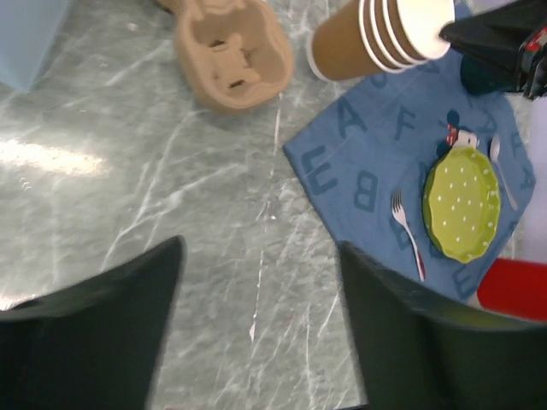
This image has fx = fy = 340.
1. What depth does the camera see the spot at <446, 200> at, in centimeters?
55.5 centimeters.
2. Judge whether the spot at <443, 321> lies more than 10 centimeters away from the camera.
No.
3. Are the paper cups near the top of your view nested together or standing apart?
The paper cups are nested together in a stack.
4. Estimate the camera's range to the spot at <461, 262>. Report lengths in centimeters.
58.1 centimeters.
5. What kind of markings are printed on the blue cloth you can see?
Darker blue capital letters
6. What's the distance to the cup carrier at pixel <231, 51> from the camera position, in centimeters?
36.0 centimeters.
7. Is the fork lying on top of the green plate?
No, the fork is on the blue cloth beside the plate.
